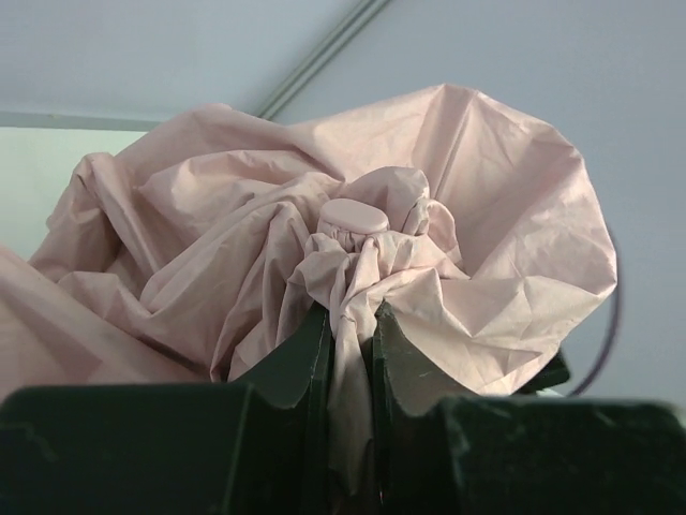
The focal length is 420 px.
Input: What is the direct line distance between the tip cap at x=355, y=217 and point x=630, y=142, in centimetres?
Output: Roughly 72.5 centimetres
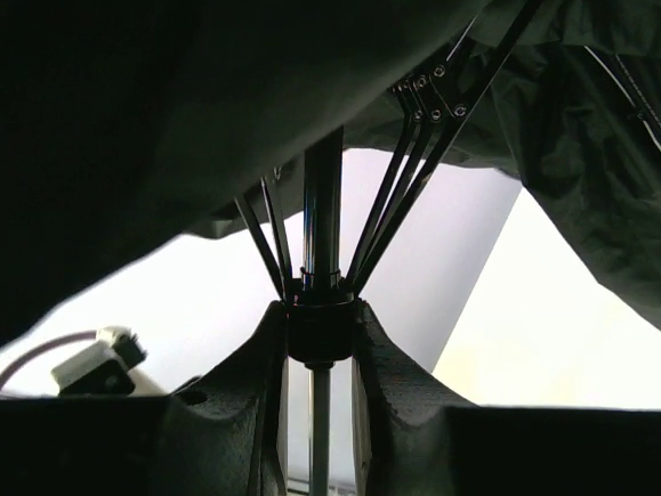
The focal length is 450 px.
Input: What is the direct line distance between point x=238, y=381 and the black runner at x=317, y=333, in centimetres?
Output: Roughly 4.2 centimetres
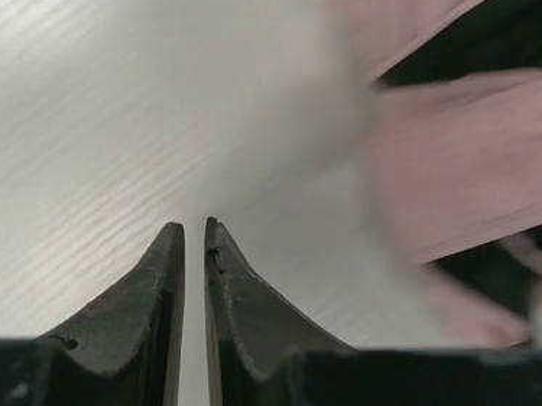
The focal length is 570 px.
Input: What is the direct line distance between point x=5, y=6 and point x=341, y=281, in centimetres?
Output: Roughly 14.0 centimetres
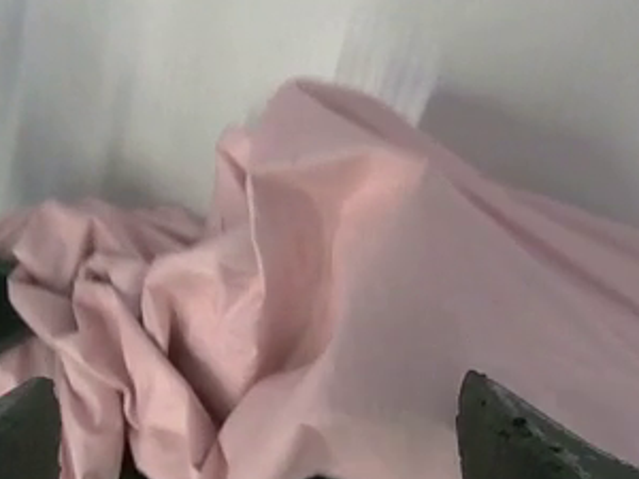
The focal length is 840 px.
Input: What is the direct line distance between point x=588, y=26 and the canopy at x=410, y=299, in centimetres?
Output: Roughly 9.4 centimetres
